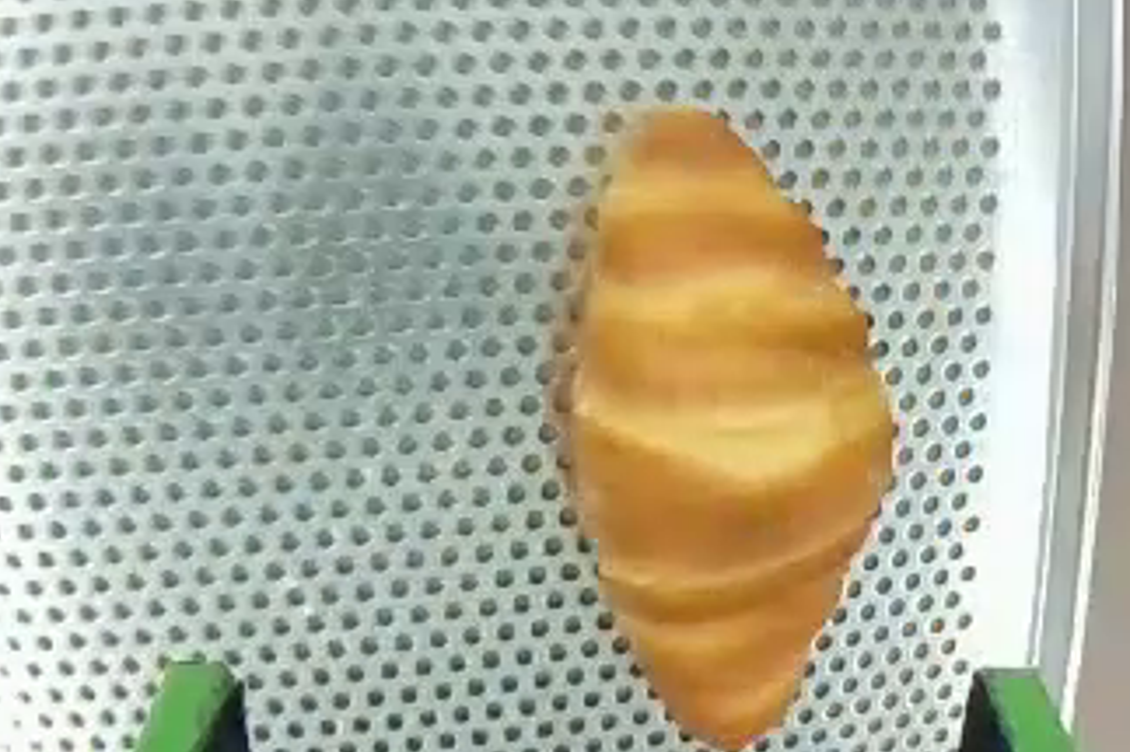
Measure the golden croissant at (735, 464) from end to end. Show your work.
Actual size ~ 12.9 cm
Endpoints: (636, 126), (799, 679)
Apparent size = sqrt((799 - 636)**2 + (679 - 126)**2) = 577 px
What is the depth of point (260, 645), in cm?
28.4
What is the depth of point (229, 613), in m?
0.280
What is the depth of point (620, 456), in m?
0.252
